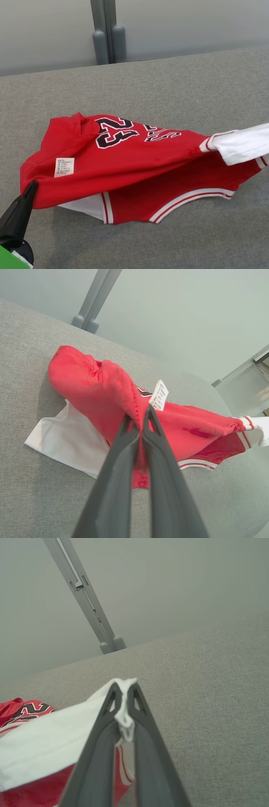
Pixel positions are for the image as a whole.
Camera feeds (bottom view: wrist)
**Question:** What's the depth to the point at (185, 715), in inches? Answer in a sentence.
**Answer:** The camera is separated from the point at (185, 715) by 10.7 inches.

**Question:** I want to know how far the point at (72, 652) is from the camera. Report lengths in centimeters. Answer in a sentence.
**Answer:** The estimated depth of the point at (72, 652) from the camera is 83.5 centimeters.

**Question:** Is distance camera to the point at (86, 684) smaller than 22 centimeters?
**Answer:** no

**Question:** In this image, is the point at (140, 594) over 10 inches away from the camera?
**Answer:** yes

